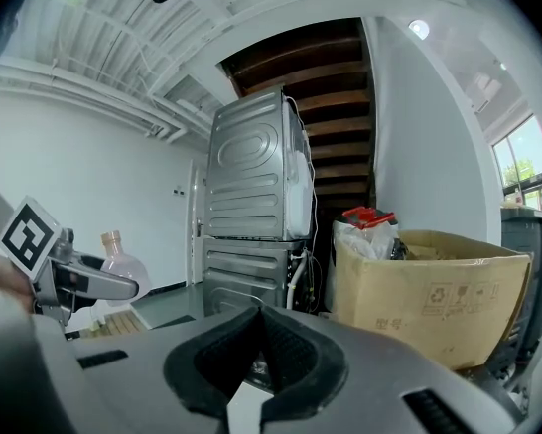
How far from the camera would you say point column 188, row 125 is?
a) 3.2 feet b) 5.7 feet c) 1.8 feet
b) 5.7 feet
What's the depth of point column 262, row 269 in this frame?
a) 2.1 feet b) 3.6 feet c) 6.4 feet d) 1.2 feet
a) 2.1 feet
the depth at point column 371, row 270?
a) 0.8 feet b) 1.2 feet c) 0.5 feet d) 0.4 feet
a) 0.8 feet
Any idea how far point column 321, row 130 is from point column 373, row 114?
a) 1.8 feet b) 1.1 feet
a) 1.8 feet
